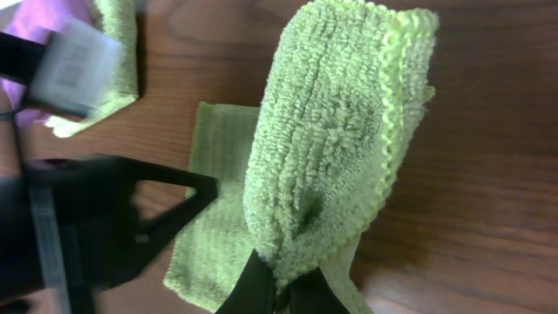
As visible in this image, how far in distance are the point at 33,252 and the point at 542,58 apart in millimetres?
257

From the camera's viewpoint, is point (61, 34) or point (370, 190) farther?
point (61, 34)

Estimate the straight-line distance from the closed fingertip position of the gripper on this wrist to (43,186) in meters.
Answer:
0.093

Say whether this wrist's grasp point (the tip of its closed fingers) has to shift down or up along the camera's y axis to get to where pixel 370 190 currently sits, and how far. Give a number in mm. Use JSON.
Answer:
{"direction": "up", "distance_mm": 25}

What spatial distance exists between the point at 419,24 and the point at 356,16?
0.061 ft

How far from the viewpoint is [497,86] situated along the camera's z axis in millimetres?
155

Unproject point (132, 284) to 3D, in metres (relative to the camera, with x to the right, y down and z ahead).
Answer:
(-0.134, 0.120, 0.261)

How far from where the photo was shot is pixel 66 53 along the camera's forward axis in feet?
0.410

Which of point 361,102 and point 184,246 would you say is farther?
point 184,246

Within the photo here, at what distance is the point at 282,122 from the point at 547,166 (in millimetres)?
143

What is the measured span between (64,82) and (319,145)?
118 millimetres

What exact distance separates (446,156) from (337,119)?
4.26 inches

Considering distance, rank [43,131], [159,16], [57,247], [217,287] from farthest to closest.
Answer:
[43,131] → [159,16] → [217,287] → [57,247]

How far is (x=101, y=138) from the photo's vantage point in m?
0.318

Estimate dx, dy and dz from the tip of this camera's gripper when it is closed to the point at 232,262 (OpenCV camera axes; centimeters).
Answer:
(-3.2, 4.3, 11.2)

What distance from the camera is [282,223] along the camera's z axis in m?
0.085

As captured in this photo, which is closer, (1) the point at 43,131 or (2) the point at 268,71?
(2) the point at 268,71

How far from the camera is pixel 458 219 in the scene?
15.3cm

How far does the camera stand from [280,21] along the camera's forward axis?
228 mm

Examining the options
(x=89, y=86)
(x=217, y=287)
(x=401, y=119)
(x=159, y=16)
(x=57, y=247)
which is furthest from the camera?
(x=159, y=16)

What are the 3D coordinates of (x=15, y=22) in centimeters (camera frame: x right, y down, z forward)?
(-29.3, -15.0, 31.5)

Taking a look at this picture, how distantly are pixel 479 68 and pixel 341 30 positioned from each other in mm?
121

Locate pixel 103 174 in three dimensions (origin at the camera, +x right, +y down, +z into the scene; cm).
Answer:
(-7.5, 0.8, 12.2)

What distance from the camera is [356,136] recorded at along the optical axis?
0.282 ft

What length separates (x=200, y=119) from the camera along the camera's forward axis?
0.245m

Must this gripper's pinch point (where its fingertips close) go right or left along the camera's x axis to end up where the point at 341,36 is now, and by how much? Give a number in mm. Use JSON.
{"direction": "right", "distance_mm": 20}

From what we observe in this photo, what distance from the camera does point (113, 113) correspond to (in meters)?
0.313
